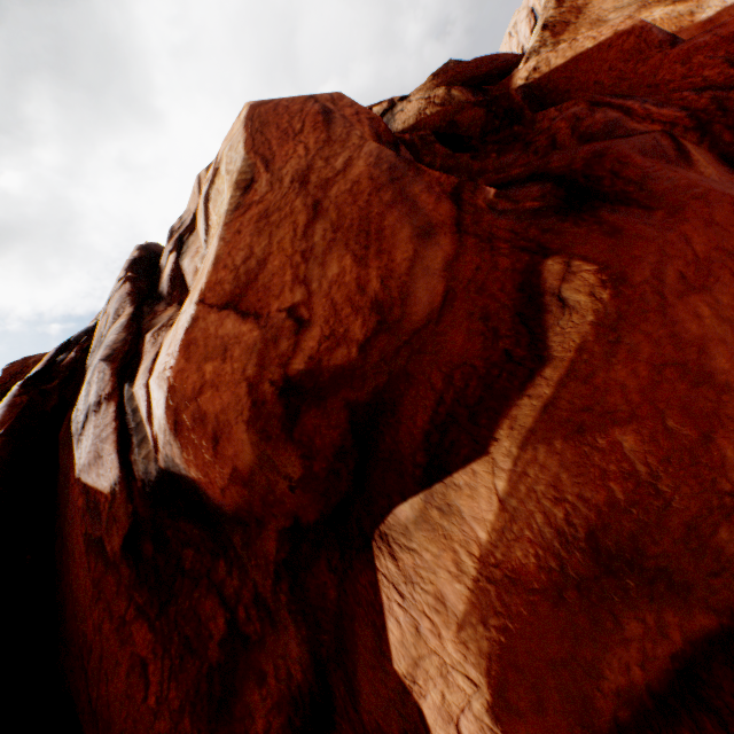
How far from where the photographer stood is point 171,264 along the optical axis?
5434 millimetres

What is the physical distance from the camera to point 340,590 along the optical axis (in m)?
2.92

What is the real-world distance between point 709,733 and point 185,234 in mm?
7193

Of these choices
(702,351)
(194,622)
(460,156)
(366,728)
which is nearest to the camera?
(702,351)

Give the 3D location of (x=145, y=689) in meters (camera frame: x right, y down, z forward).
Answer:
(-2.02, 2.94, 3.34)

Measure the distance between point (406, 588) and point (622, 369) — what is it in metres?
1.79

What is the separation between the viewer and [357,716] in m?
2.55

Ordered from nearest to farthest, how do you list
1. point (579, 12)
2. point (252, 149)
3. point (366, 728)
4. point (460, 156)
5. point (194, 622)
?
point (366, 728) → point (194, 622) → point (252, 149) → point (460, 156) → point (579, 12)

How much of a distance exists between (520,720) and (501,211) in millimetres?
3164

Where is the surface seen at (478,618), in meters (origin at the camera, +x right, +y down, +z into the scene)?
(0.58, 1.30, 1.90)

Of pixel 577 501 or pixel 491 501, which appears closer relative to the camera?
pixel 577 501

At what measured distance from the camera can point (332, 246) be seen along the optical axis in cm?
321

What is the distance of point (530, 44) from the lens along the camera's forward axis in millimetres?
9648

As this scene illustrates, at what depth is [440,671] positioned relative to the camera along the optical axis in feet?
6.49

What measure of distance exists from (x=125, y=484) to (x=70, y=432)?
178 cm

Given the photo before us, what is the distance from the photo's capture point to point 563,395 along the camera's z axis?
2061mm

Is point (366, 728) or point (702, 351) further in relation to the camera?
point (366, 728)

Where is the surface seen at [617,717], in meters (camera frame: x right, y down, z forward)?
(1.05, 1.47, 1.54)

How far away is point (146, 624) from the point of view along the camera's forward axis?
11.3ft

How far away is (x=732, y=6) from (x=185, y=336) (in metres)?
11.3

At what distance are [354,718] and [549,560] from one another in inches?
75.8

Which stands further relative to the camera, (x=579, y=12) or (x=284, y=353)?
(x=579, y=12)

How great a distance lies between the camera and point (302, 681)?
2.86 metres
